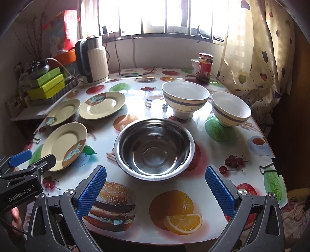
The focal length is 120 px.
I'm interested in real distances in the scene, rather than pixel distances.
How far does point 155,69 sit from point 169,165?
1.947 ft

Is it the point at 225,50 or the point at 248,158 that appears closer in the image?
the point at 248,158

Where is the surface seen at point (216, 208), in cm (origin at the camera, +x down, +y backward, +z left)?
(11.9, -13.8, -9.5)

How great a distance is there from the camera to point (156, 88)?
0.42 metres

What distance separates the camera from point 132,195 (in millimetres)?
163

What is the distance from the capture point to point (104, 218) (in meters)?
0.13

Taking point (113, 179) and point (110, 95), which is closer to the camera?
point (113, 179)

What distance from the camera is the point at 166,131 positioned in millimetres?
228

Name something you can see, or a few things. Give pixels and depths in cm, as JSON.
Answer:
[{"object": "steel bowl", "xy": [154, 148], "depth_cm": 22.5}]

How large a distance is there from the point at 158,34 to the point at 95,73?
1.411 feet

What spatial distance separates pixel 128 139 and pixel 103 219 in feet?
0.47

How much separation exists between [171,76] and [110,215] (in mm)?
573

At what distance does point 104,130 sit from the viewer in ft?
0.87

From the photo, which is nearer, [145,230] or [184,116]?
[145,230]

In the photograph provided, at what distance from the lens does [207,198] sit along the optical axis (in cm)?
15.3

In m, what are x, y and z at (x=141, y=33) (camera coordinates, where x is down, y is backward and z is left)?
(-0.593, -0.532, 0.081)

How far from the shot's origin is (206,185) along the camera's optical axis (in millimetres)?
169

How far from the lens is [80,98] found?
1.291 ft
